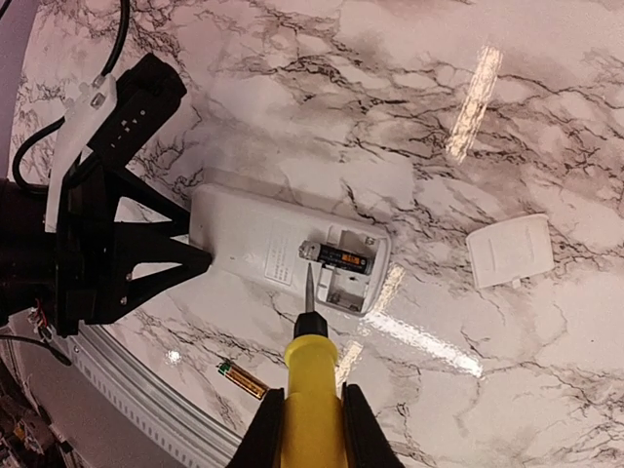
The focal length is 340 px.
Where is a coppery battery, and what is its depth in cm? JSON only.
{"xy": [326, 253], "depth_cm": 18.0}
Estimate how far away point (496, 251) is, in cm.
16.5
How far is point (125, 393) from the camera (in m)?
0.340
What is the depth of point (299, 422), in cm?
7.7
